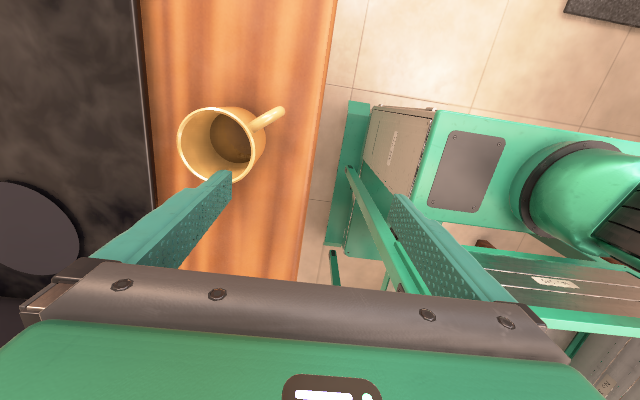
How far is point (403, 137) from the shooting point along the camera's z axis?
584 mm

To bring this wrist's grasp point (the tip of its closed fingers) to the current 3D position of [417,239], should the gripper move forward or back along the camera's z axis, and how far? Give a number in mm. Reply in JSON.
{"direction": "back", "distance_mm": 51}

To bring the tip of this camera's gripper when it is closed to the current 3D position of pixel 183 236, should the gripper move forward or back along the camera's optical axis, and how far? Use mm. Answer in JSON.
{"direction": "back", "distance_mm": 82}

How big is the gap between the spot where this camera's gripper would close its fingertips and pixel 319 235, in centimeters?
121.5

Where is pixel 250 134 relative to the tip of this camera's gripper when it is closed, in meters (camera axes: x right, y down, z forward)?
(-0.061, -0.060, 0.039)

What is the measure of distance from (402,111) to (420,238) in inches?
21.36

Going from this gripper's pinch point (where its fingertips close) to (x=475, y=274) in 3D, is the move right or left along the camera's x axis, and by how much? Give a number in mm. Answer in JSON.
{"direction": "right", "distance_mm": 75}

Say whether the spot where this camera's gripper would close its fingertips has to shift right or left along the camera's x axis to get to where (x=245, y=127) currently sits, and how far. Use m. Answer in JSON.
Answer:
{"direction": "left", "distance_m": 0.065}

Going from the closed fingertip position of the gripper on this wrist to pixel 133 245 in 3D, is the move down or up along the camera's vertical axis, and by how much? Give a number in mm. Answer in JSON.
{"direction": "down", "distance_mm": 20}

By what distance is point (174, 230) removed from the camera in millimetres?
116

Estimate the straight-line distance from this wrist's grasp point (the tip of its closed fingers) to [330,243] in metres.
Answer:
1.081

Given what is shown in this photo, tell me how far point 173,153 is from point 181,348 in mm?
330

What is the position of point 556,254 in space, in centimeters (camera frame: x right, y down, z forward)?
(136.7, 31.5, 148.4)

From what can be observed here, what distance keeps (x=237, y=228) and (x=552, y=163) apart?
20.56 inches

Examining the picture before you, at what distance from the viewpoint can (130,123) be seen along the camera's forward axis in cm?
29.6

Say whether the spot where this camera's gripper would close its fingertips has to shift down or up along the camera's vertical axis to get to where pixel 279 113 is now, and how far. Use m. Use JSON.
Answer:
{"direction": "up", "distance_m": 0.083}

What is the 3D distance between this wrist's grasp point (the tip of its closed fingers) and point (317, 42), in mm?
188

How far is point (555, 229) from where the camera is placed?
412 millimetres

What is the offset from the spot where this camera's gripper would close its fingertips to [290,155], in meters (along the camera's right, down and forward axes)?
(-0.033, -0.054, 0.124)

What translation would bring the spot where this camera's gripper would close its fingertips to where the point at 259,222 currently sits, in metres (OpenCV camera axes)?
(-0.081, 0.035, 0.159)
